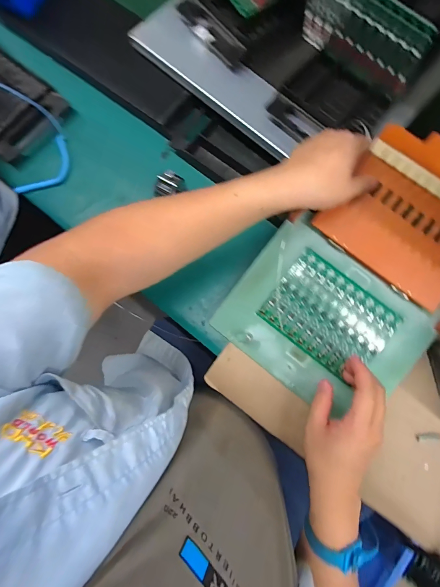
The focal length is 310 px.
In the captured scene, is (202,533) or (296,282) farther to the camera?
(296,282)

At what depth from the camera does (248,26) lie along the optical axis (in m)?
0.450

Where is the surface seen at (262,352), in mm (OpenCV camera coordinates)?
(64, 85, 436)

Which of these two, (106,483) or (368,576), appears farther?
(368,576)

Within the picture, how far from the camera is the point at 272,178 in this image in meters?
0.336

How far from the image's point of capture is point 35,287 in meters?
0.267

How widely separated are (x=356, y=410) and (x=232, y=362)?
174 mm

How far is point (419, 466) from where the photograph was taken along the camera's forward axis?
15.87 inches

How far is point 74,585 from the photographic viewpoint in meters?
0.162

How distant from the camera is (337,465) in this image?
33.0 cm

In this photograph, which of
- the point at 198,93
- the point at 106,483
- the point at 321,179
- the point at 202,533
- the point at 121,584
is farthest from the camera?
the point at 198,93

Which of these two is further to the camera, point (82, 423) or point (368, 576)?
point (368, 576)

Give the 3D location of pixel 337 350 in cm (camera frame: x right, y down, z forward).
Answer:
(16.6, 8.0, 41.7)

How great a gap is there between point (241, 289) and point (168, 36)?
413mm

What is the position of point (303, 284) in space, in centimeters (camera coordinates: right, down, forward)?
(12.3, -1.3, 43.0)

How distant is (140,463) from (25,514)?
0.263 ft

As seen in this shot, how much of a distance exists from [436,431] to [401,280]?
8.65 inches

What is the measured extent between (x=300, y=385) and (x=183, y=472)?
0.206 meters

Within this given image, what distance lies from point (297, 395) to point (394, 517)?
0.699ft

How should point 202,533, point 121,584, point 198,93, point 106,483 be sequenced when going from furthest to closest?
point 198,93 > point 202,533 > point 106,483 > point 121,584

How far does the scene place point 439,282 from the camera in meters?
0.378

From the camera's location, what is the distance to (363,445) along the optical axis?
1.077ft

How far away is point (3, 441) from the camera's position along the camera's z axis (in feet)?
0.646
